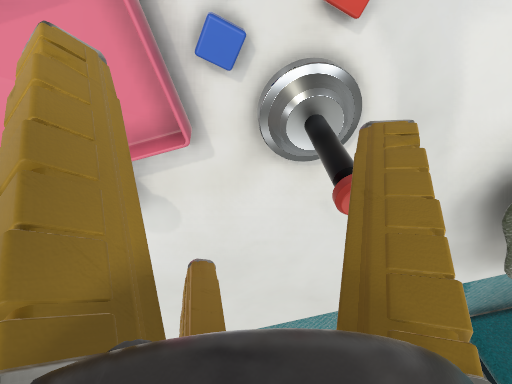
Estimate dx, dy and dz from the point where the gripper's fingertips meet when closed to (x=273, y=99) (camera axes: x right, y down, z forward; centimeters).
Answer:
(3.7, -11.5, 26.3)

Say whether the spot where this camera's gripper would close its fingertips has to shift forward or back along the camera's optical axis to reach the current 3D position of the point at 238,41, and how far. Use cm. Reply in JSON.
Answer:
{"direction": "forward", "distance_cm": 21.8}

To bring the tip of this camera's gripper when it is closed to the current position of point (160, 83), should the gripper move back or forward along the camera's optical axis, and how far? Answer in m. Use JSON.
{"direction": "forward", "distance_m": 0.219}

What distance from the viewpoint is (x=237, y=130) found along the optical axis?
448mm

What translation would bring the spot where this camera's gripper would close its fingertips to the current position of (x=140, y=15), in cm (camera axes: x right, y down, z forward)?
(-11.4, -18.5, 19.1)

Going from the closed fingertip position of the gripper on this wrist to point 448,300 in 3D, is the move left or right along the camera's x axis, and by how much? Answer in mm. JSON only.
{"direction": "right", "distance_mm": 53}

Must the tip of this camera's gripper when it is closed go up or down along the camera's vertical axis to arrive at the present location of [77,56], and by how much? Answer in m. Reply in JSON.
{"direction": "up", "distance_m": 0.030}

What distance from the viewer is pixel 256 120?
0.44 metres

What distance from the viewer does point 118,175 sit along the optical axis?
69mm

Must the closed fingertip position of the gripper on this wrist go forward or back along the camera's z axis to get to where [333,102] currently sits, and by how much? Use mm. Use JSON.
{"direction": "forward", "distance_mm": 252}

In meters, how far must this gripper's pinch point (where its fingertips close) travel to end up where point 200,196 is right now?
0.39

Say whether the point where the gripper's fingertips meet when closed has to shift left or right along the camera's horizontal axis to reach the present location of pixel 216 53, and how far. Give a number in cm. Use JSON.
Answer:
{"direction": "left", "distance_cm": 3.5}

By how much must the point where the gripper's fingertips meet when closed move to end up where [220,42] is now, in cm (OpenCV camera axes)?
(-2.9, -16.8, 21.7)

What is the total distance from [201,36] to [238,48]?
0.148ft

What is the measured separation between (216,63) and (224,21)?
0.05 meters

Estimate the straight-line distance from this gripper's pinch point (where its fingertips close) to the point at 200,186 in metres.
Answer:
0.38

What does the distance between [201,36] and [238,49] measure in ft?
0.15

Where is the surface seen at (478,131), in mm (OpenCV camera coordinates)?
(370, -101, 492)

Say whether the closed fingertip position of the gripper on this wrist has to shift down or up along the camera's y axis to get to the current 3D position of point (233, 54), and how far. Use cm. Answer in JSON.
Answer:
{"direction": "up", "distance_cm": 15.8}

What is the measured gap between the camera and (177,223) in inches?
21.72
